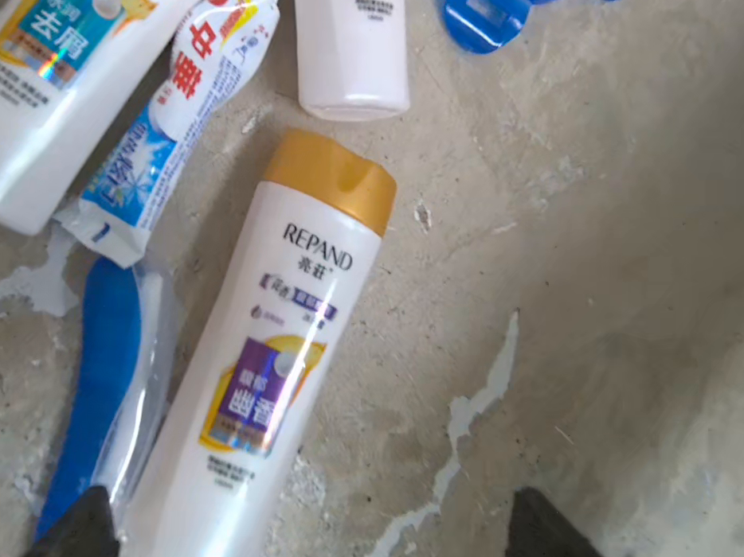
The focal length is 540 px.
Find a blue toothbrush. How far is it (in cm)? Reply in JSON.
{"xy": [103, 383], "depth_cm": 14.5}
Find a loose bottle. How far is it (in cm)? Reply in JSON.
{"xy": [263, 358], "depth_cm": 14.9}
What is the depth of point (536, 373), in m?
0.211
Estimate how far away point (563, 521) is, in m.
0.084
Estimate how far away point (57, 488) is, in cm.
14.5
